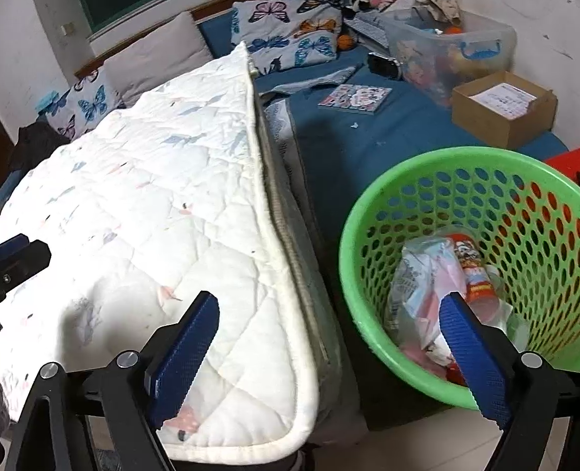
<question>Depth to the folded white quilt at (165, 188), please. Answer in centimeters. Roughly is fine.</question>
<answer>34 centimetres</answer>
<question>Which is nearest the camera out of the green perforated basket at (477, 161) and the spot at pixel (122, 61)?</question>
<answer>the green perforated basket at (477, 161)</answer>
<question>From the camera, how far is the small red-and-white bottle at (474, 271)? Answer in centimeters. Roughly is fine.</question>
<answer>29 centimetres</answer>
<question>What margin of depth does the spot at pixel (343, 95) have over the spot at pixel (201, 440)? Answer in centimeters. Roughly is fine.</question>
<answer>82 centimetres</answer>
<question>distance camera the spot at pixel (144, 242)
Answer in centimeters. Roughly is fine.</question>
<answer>29 centimetres</answer>
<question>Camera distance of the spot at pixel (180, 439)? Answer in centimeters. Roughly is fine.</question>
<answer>16 centimetres</answer>
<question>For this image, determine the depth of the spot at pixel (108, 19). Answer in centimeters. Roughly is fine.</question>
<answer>178 centimetres</answer>
